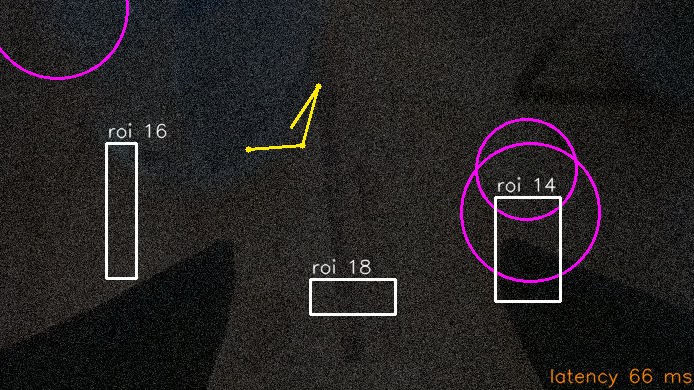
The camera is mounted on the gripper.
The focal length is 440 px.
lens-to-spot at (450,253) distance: 21 cm
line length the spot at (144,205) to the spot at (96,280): 4 cm
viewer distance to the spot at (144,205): 20 cm
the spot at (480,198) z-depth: 23 cm
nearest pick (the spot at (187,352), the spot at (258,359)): The spot at (187,352)
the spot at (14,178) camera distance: 19 cm
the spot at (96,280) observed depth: 18 cm
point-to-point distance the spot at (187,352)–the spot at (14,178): 17 cm
